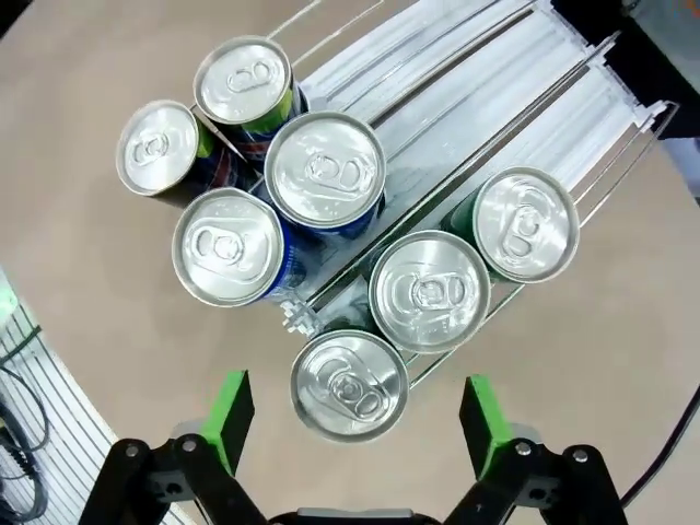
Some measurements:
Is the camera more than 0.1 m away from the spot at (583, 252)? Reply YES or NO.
YES.

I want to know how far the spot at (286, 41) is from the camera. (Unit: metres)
0.306 m.

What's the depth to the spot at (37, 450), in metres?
0.455 m.

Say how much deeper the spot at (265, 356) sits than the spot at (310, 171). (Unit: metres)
0.147 m.

